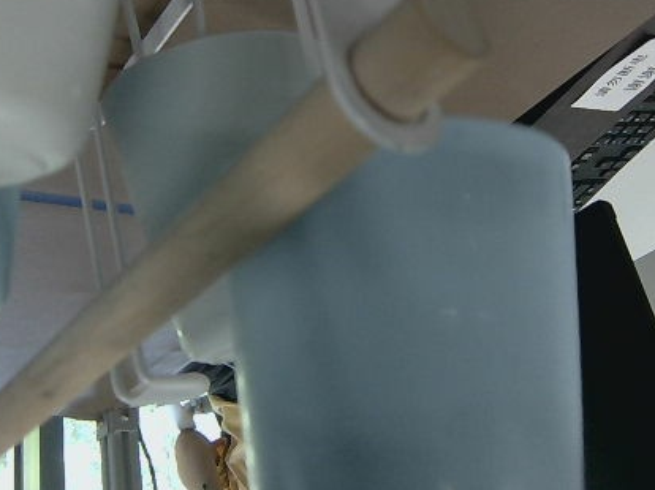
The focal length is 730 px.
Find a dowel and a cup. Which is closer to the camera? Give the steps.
Dowel: pixel (424, 49), depth ≈ 9.0 cm
Cup: pixel (410, 365), depth ≈ 11.5 cm
Depths: 9.0 < 11.5
Closer: dowel
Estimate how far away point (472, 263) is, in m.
0.120
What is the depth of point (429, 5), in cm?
9.1
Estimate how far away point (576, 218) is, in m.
0.539
